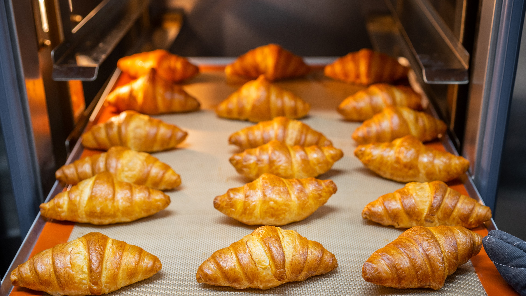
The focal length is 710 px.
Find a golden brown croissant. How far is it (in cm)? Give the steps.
Location: (86, 267)
Edges: (11, 274), (160, 260)
Size in the image = sqrt((160 - 11)**2 + (274 - 260)**2) = 150 px
Actual size ~ 13.5 cm
Distance from the camera = focal length * actual size / size in the image = 710 * 13.5 / 150 = 63.9 cm
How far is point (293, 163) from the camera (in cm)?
80.9
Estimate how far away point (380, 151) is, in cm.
82.3
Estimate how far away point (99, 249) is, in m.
0.653
